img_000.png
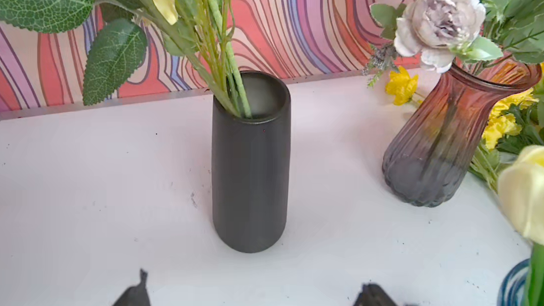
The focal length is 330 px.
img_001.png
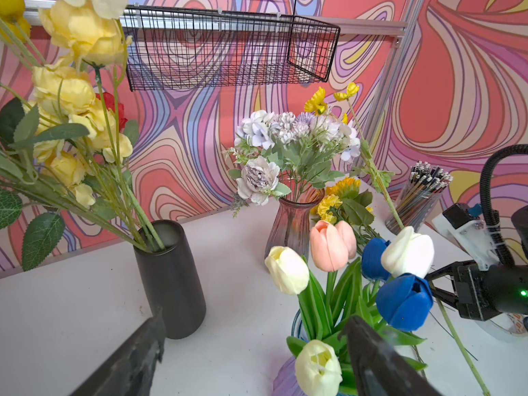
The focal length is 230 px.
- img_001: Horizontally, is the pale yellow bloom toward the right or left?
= left
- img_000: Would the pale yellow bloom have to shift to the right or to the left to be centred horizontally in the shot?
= left
